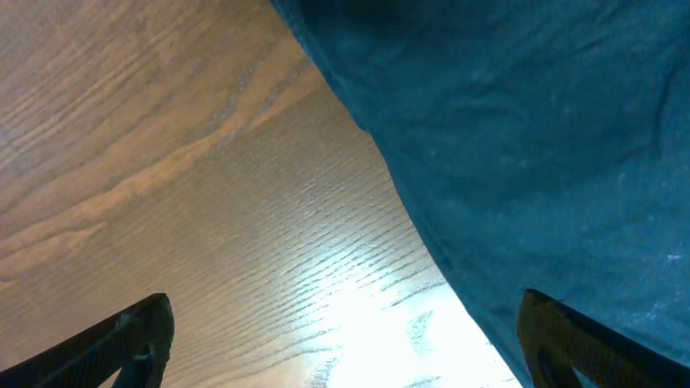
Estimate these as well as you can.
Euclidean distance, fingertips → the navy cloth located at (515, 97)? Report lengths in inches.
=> About 8 inches
